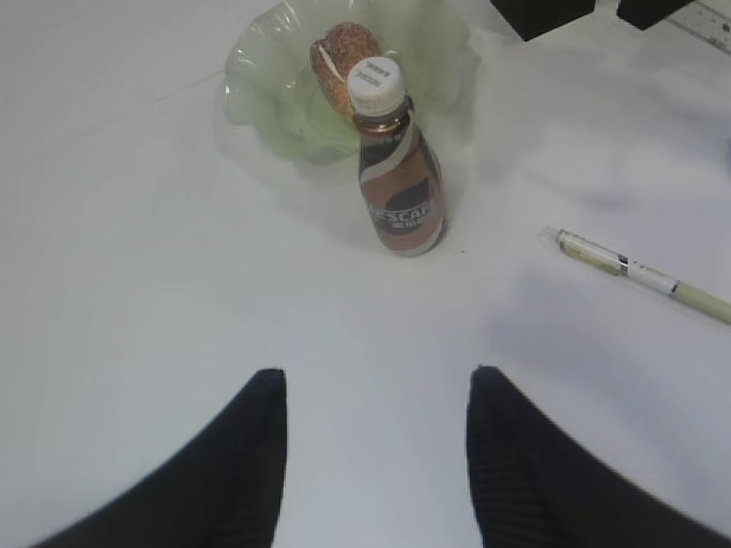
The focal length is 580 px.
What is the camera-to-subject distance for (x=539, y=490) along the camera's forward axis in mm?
78

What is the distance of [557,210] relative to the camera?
0.45 m

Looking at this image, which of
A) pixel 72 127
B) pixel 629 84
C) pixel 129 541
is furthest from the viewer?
pixel 72 127

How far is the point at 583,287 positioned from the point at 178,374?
1.009ft

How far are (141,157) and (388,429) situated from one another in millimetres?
364

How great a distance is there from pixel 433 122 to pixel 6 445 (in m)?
0.43

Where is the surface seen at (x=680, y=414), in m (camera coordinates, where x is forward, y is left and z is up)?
(0.366, -0.194, -0.086)

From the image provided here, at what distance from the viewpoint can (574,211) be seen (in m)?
0.45

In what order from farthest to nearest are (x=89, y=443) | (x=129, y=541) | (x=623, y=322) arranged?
1. (x=89, y=443)
2. (x=623, y=322)
3. (x=129, y=541)

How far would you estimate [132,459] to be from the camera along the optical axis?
429 mm

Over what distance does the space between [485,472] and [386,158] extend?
0.908ft

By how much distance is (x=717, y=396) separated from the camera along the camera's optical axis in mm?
366

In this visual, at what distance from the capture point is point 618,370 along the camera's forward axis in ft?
1.26

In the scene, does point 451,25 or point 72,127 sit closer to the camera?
point 451,25

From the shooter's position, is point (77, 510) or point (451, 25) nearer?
point (77, 510)

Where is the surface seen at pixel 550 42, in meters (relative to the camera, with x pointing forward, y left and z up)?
(0.530, -0.168, 0.212)

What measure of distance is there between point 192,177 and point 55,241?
0.455 ft

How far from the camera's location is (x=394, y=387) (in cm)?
41.2

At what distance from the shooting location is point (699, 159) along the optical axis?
1.451 feet

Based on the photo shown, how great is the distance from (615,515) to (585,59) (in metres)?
0.52

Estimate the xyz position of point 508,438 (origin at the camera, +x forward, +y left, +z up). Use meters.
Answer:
(0.092, -0.022, -0.025)

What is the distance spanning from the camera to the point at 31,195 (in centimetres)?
57.7

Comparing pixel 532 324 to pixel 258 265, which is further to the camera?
pixel 258 265
